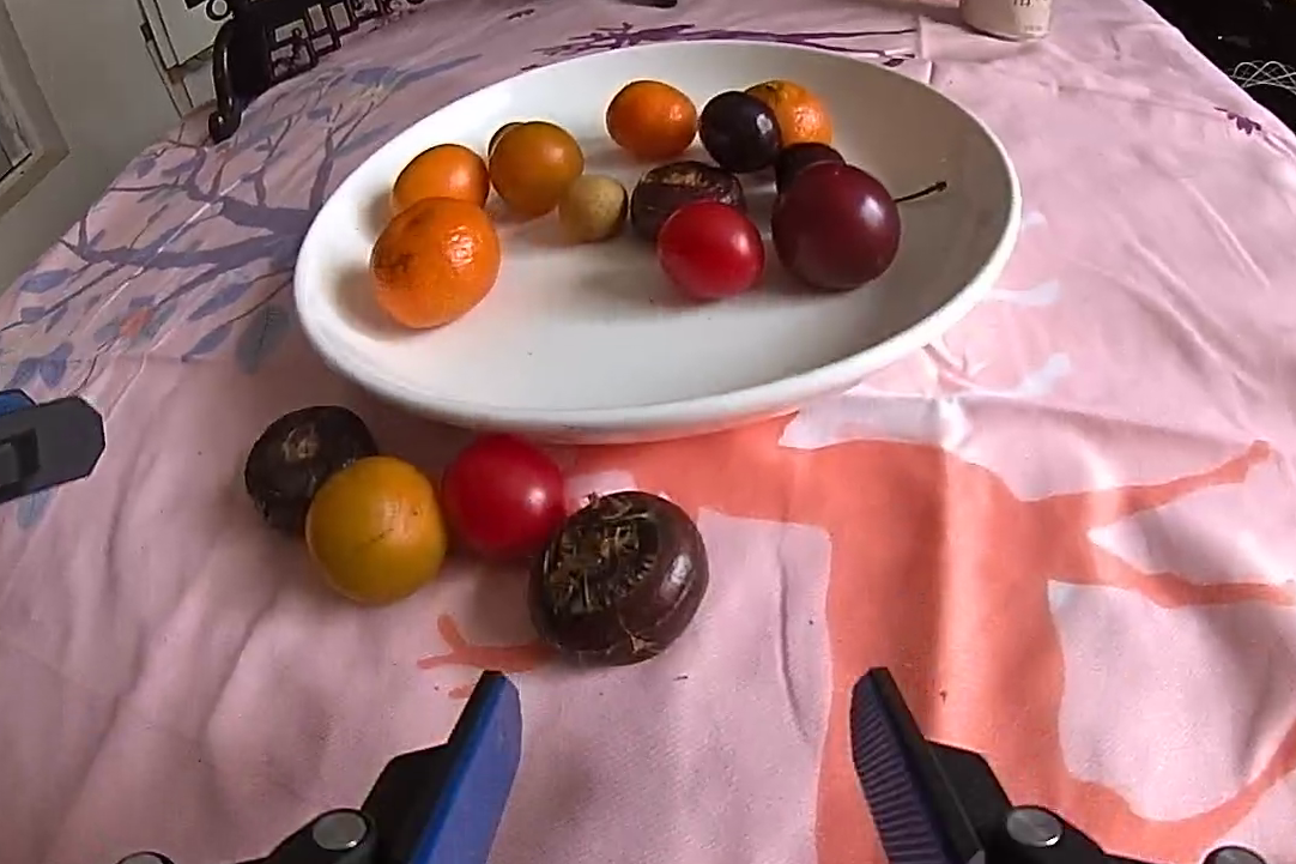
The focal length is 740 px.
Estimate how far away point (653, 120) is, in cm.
26.7
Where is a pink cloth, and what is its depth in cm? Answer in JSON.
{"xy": [1240, 437], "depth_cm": 17.5}
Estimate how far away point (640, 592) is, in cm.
14.9
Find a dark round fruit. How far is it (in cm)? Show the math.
Pixel: (619, 578)
Edges: (571, 656), (669, 500)
Span in the image = sqrt((669 - 571)**2 + (656 - 500)**2) = 184 px
True span ~ 4.0 cm
Distance from the camera = focal length * true span / span in the image = 740 * 4.0 / 184 = 16.1 cm
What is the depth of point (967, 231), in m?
0.211
